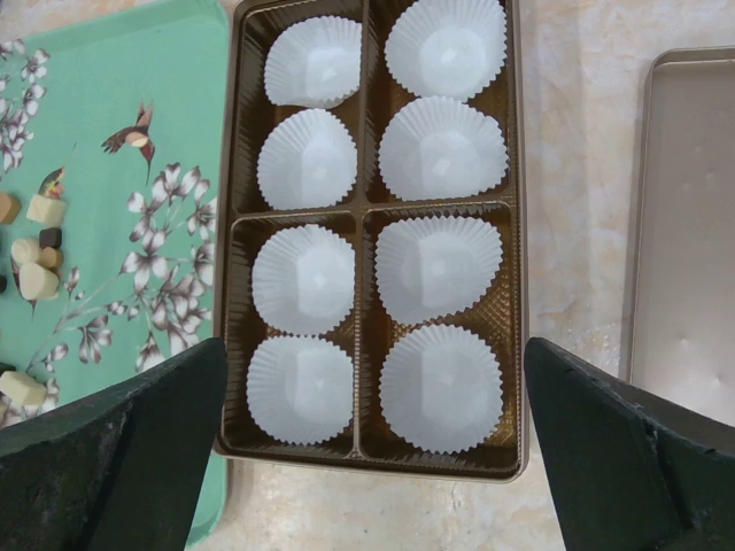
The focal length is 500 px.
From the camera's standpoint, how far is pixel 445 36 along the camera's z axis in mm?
347

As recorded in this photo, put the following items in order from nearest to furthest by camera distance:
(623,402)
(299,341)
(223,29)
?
(623,402)
(299,341)
(223,29)

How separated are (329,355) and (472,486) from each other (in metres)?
0.13

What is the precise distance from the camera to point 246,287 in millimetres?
358

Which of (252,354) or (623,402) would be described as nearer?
(623,402)

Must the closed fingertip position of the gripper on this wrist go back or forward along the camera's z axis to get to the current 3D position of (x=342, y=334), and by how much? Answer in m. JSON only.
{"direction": "forward", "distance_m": 0.185}

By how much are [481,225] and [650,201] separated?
0.354ft

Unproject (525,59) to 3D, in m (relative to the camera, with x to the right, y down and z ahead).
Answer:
(0.111, -0.152, 0.344)

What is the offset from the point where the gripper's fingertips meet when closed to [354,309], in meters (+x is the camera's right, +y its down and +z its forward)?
(-0.011, 0.000, 0.168)

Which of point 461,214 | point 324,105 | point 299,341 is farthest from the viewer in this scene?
point 324,105

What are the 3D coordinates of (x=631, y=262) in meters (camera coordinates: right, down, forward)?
(0.167, -0.008, 0.305)

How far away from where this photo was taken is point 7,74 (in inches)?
20.12

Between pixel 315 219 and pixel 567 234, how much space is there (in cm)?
16.8

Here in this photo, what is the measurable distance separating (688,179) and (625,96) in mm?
68

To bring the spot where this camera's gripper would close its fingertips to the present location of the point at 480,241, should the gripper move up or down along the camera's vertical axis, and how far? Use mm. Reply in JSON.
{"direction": "up", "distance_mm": 43}

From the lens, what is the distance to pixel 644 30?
320 millimetres

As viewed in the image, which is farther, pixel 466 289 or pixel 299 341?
pixel 299 341

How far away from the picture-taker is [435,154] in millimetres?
351

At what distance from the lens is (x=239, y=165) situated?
0.36m

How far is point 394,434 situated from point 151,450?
234 mm

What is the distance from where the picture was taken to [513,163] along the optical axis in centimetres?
29.0

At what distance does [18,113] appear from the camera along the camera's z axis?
1.631ft

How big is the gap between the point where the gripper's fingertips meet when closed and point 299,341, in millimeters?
203

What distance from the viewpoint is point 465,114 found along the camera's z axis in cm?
33.0

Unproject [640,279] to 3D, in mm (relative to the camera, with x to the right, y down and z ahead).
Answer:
(171, 2, 302)

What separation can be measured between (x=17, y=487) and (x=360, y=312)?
251 millimetres
